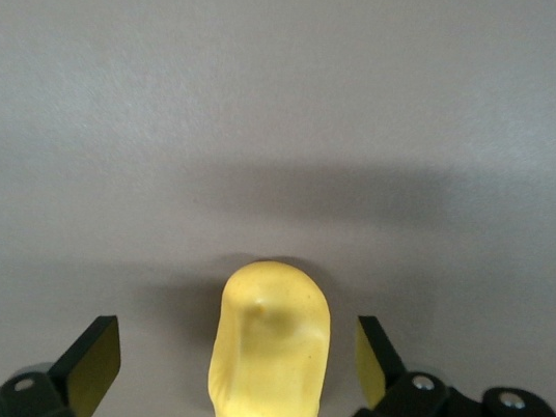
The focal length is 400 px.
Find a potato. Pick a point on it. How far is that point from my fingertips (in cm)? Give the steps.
Where the fingertips would meet: pixel (238, 343), depth ≈ 16.4 cm
Potato: pixel (269, 348), depth ≈ 16.8 cm
Ahead = object depth - fingertip depth = 16.8 - 16.4 = 0.4 cm
Right of the fingertips ≈ 1.3 cm
Down from the fingertips ≈ 0.3 cm
Distance = √(ahead² + right² + down²) = √(0.4² + 1.3² + 0.3²) = 1.4 cm
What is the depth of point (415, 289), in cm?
20.8
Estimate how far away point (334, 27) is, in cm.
19.6
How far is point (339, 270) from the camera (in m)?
0.207
